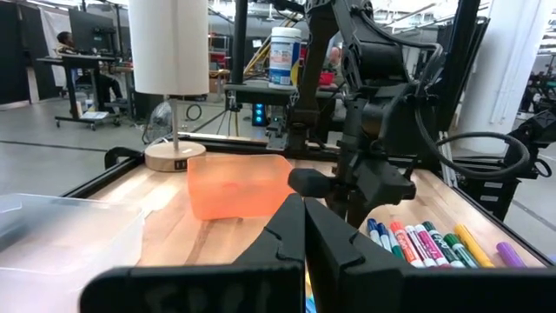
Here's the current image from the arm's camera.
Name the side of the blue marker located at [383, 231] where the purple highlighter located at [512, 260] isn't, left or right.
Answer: Left.
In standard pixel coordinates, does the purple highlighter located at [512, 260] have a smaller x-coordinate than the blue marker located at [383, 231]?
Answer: No.
